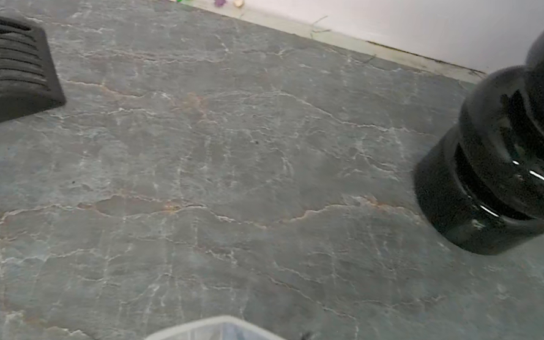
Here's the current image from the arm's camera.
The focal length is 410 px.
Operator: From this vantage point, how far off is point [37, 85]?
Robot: Point [37, 85] sits about 318 millimetres away.
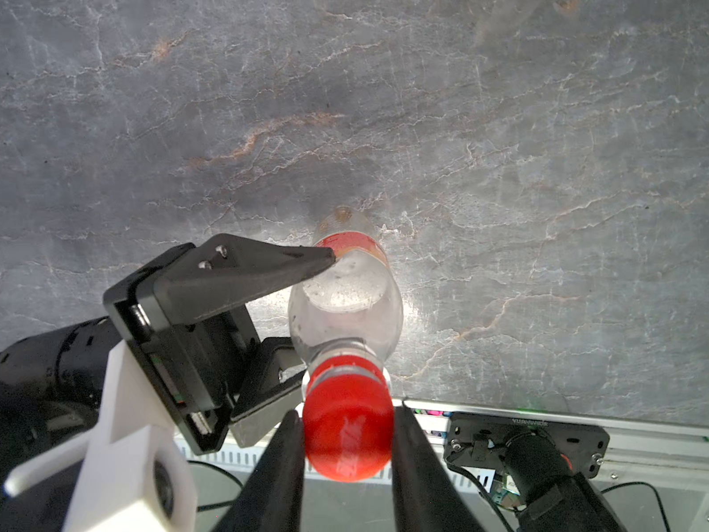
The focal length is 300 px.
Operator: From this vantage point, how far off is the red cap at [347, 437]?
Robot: The red cap at [347, 437] sits about 86 millimetres away.
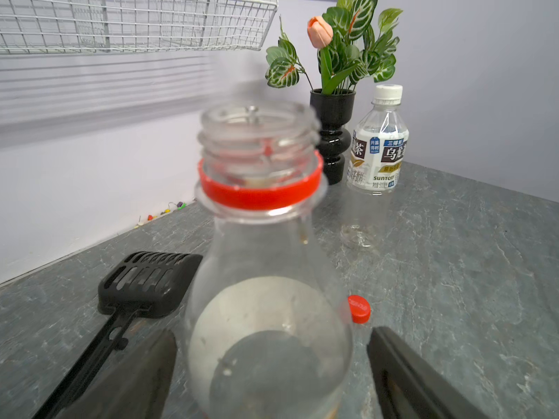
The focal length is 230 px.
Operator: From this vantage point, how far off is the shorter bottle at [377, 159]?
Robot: The shorter bottle at [377, 159] sits about 302 millimetres away.
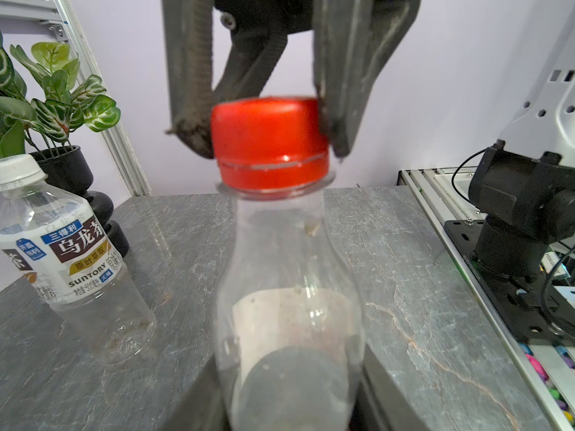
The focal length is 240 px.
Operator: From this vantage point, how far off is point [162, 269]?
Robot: Point [162, 269] sits about 394 millimetres away.
